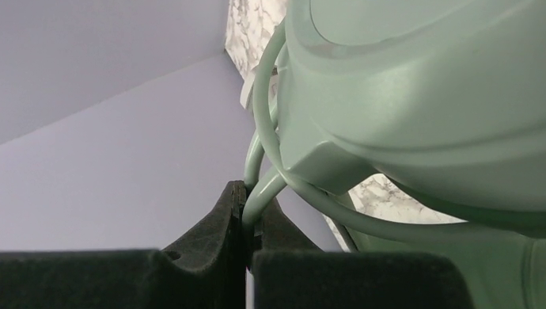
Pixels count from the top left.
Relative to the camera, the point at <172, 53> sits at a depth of 876 millimetres.
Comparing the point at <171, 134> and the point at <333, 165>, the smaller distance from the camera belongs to the point at <333, 165>.
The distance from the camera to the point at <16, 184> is 802 millimetres.
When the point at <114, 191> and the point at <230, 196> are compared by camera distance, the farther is the point at <114, 191>.
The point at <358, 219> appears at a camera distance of 97 millimetres.
